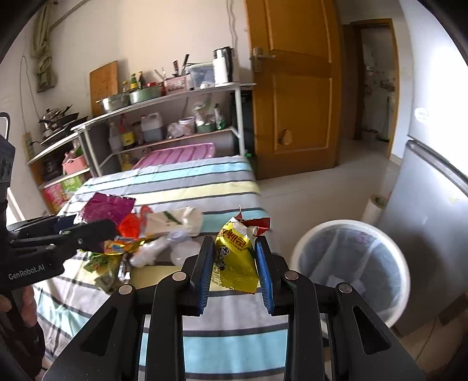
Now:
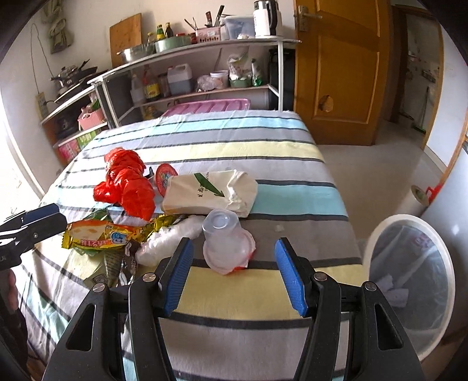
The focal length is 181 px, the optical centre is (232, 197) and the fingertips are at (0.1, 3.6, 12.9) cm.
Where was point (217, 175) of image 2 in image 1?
[177, 211]
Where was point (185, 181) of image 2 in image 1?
[158, 217]
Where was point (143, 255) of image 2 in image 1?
[135, 260]
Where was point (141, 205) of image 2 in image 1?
[132, 229]
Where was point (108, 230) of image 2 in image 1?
[110, 243]
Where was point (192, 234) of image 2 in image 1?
[163, 246]
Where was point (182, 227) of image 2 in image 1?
[158, 242]
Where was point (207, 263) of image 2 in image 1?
[173, 262]
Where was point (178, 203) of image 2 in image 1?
[155, 230]
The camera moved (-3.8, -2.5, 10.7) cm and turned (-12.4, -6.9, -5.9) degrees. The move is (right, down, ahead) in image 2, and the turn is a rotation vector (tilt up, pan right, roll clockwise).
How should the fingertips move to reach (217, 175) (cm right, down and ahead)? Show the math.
In image 1: (177, 211)
Lens distortion: too large to triangulate
Depth ≈ 18.5 cm
Right of the camera = (x - centre x) · depth / focal length = (217 - 232) · 18.5 / 181 = -1.5 cm
Down from the camera = (y - centre y) · depth / focal length = (175 - 197) · 18.5 / 181 = -2.2 cm
From the fingertips = (right, down, depth) - fingertips = (-1.5, -2.2, 18.5) - (0.1, 3.6, 12.9) = (-1.6, -5.8, 5.6) cm
Is that point where the fingertips would close? no
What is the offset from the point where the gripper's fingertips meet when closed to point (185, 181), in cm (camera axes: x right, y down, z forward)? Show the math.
In image 1: (158, 217)
Lens distortion: too large to triangulate
Depth ≈ 18.5 cm
Right of the camera ≈ -5.0 cm
Down from the camera ≈ -1.6 cm
From the fingertips = (right, down, depth) - fingertips = (-5.0, -1.6, 18.5) - (0.1, 3.6, 12.9) = (-5.1, -5.2, 5.6) cm
Is that point where the fingertips would close? no
